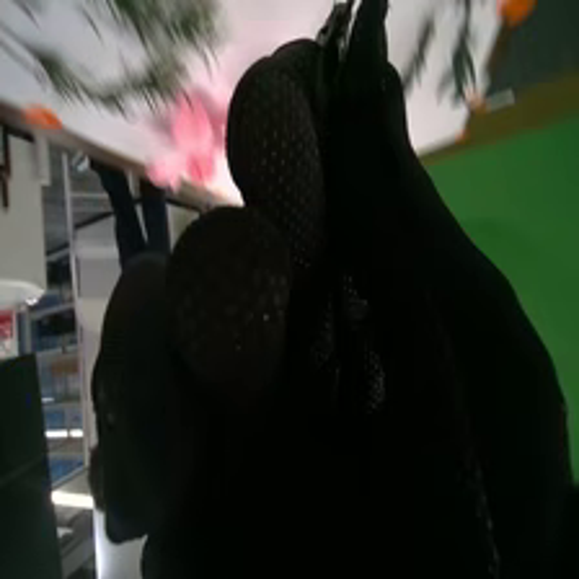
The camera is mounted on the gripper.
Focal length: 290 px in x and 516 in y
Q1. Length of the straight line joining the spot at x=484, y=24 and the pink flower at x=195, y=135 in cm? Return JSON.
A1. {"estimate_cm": 21.6}

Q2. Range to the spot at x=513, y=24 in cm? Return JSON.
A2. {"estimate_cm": 20.8}

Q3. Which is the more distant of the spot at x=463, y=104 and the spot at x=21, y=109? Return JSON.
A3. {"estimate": "spot at x=463, y=104"}

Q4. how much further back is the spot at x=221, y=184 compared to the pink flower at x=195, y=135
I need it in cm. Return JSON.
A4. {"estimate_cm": 13.0}

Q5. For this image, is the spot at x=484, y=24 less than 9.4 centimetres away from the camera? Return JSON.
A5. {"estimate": false}

